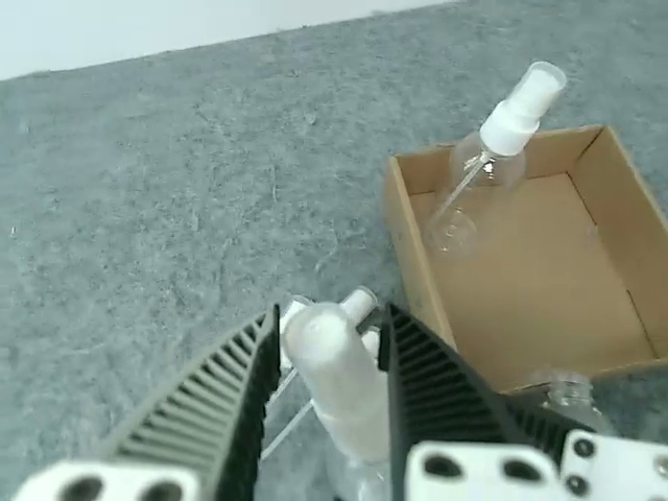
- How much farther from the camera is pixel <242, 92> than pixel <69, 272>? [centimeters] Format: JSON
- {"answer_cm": 7.7}
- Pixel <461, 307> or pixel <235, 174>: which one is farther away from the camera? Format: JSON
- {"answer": "pixel <235, 174>"}
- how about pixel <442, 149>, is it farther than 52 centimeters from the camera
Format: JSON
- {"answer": false}
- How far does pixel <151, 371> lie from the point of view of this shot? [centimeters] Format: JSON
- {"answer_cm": 31.2}
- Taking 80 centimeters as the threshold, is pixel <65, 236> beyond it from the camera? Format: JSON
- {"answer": false}
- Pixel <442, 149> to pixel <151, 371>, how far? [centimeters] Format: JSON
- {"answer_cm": 24.9}
